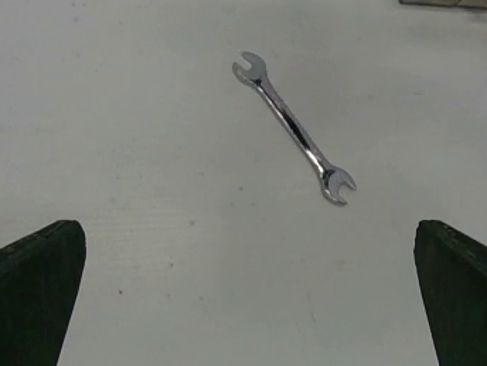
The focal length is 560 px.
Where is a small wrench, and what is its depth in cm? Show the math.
Pixel: (255, 77)
Edge pixels: (248, 68), (338, 188)
Size in the image = sqrt((338 - 248)^2 + (188 - 68)^2) = 150 px
Real size: about 12.7 cm
Distance = focal length * real size / size in the image = 560 * 12.7 / 150 = 47.4 cm
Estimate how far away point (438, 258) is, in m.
0.13
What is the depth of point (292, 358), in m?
0.41
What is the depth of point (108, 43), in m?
0.43
